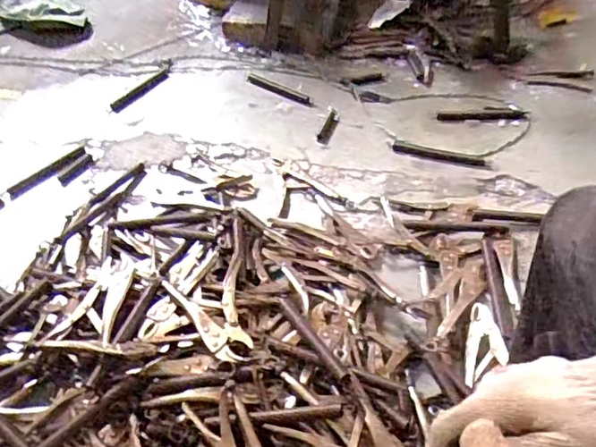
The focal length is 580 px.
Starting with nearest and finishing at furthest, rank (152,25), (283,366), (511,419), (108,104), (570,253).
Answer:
(511,419)
(570,253)
(283,366)
(108,104)
(152,25)

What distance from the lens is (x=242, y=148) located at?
1.374 meters

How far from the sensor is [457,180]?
48.58 inches

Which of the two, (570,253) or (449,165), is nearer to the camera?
(570,253)

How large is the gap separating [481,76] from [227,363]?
1.019 m

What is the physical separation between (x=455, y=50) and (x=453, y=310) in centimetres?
87.7

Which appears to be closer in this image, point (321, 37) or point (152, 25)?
point (321, 37)

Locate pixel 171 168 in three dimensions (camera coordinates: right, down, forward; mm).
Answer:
(-290, -126, 1331)

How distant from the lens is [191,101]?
4.964 ft

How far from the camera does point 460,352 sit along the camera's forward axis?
3.156ft

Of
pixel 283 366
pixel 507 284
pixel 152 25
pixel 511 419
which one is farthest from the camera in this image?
pixel 152 25

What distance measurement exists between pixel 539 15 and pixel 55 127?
137.7cm

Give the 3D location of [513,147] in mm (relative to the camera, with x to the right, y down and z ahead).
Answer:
(475, -167, 1280)

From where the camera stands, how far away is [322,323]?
3.010 ft

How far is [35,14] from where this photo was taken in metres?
1.829

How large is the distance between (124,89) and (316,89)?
1.732ft

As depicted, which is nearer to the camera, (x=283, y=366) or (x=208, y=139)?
(x=283, y=366)

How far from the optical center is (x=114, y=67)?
1.687 m

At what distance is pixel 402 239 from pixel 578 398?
0.747 meters

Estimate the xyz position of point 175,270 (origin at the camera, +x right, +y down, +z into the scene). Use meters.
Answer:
(-0.222, 0.085, 1.053)

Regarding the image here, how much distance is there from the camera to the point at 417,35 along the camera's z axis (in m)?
1.619

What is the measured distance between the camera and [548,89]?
1401mm

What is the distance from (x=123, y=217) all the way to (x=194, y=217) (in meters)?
0.158
